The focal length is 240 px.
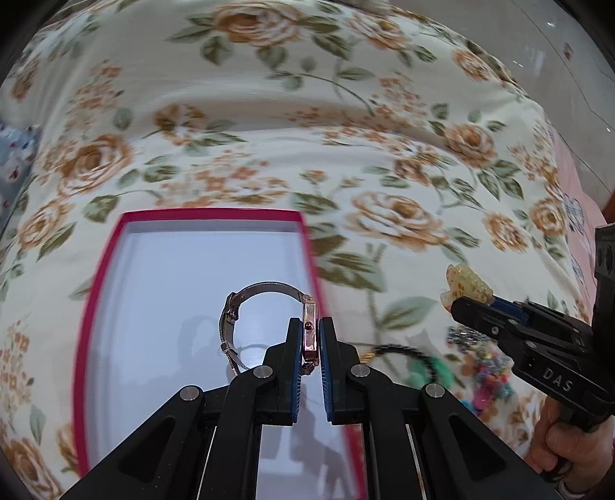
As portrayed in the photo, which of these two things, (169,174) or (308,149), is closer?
(169,174)

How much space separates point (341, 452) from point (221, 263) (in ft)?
0.674

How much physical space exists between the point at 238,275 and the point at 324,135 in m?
0.333

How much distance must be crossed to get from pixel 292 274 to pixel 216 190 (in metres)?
0.173

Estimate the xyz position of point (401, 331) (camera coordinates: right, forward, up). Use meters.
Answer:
(0.093, 0.215, -0.080)

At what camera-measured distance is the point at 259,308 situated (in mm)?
208

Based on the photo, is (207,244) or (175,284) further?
(207,244)

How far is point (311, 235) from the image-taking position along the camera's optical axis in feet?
0.930

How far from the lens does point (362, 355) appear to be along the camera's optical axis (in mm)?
195

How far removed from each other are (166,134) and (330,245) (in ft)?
1.164

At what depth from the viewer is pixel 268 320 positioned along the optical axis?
203mm

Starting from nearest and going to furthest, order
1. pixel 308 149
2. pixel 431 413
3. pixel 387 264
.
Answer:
pixel 431 413 → pixel 387 264 → pixel 308 149

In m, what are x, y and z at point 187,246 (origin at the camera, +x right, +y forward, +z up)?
(-0.129, 0.236, 0.005)

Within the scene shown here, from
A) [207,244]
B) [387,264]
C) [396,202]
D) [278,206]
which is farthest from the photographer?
[396,202]

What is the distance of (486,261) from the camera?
296 millimetres

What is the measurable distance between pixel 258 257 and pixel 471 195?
464 millimetres

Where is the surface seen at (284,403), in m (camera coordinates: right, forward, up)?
(-0.008, 0.067, -0.050)

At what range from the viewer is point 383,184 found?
1.207 feet

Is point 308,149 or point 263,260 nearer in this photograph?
point 263,260

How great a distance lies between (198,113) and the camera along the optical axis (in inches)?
13.82

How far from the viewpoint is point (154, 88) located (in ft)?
0.954

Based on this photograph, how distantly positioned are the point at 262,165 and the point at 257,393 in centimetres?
34.0

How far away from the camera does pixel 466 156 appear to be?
1.622 ft
